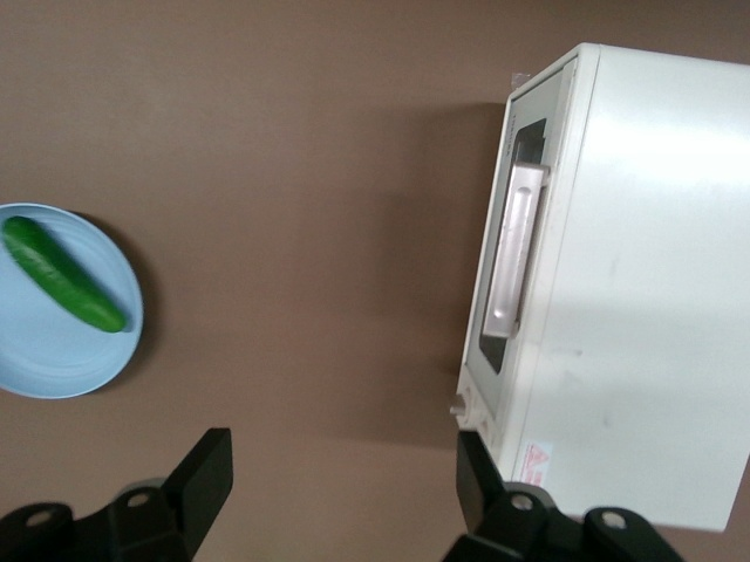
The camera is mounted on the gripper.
Query: The handle located at (527, 180) — real length? Give it in cm. Reply in plain English.
Result: 13.2 cm end to end.
Query: farther from camera: the handle located at (527, 180) or the plate located at (55, 356)? Reply in plain English.
Result: The plate is the more distant one.
Query: Width of the handle located at (527, 180) please. Give it in cm. Reply in plain English.
Result: 2.2 cm or so.
